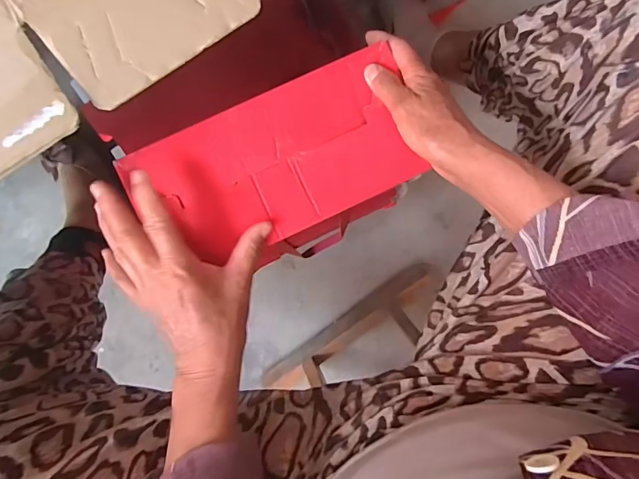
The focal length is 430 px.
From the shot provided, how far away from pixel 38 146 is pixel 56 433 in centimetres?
23.5

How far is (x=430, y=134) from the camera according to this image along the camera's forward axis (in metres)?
0.33

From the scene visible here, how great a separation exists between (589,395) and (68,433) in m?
0.41

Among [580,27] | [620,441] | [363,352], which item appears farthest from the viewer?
[363,352]

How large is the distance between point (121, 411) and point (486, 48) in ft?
1.75

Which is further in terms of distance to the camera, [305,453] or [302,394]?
[302,394]

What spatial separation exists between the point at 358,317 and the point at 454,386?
1.171 feet

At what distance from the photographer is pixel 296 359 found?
2.429 ft

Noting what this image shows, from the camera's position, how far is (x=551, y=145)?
0.39 meters

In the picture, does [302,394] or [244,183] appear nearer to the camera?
[244,183]

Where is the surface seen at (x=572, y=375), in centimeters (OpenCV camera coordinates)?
(18.9, 9.9, 34.1)

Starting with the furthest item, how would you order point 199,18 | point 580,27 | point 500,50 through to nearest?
1. point 500,50
2. point 580,27
3. point 199,18

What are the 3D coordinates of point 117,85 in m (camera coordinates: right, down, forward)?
(-0.139, -0.106, 0.286)

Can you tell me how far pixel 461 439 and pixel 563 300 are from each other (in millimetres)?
118

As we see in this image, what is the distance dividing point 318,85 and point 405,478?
0.30 meters

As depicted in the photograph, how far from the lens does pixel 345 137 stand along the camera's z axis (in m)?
0.38

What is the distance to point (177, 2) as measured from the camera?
10.94 inches

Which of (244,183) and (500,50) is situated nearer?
(244,183)

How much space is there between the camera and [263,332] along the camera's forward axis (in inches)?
29.47

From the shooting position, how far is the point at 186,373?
0.34m

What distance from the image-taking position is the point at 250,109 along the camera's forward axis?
0.37m

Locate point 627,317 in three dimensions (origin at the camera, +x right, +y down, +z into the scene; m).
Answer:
(0.190, 0.046, 0.278)

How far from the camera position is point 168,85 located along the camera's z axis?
24.71 inches
